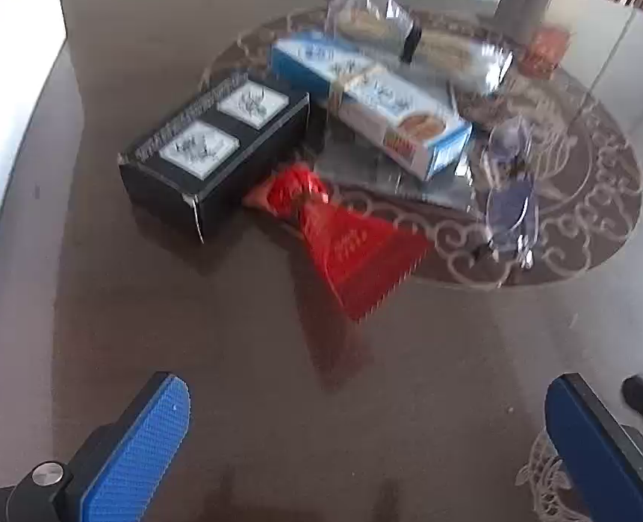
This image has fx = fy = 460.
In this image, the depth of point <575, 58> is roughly 41.4 cm.
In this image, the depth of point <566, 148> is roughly 31.4 cm.
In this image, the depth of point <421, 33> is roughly 29.7 cm.
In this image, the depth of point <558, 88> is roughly 36.7 cm.
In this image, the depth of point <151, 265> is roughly 22.1 cm.
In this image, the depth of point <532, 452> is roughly 18.4 cm.
